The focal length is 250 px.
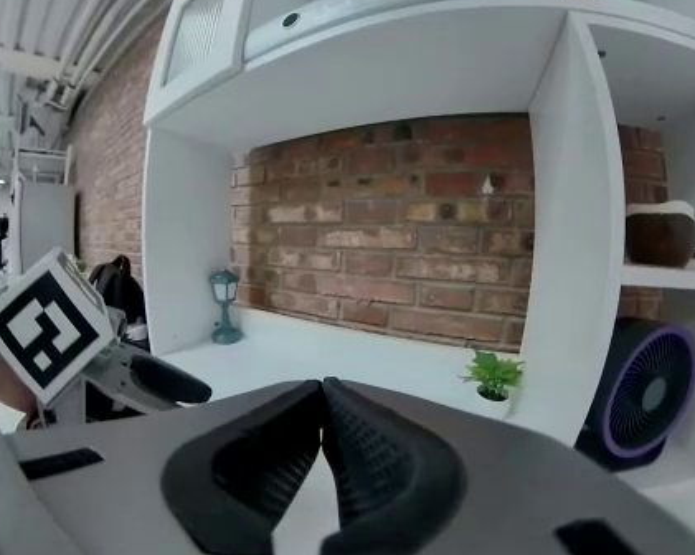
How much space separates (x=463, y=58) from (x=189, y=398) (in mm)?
533

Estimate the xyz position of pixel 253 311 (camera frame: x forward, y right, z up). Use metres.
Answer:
(0.647, -0.253, -0.095)

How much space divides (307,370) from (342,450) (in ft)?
1.518

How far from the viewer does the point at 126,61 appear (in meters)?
1.056

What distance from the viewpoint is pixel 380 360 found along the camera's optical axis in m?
0.519

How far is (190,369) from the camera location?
1.543 feet

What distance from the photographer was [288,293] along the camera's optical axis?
0.696 m

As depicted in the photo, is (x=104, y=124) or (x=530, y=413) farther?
(x=104, y=124)

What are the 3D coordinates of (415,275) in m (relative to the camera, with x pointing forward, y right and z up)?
(0.556, 0.152, 0.004)

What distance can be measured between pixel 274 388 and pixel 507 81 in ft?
1.548

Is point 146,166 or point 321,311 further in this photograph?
point 321,311

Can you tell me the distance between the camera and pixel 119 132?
3.552 feet

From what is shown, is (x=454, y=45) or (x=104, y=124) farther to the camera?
(x=104, y=124)

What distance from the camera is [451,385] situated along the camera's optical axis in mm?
459

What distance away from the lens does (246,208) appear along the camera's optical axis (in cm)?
71.7

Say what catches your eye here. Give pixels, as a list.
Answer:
- mug (664, 232)
- purple-rimmed fan (642, 393)

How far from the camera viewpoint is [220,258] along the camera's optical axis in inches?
25.18

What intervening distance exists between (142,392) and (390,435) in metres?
0.175
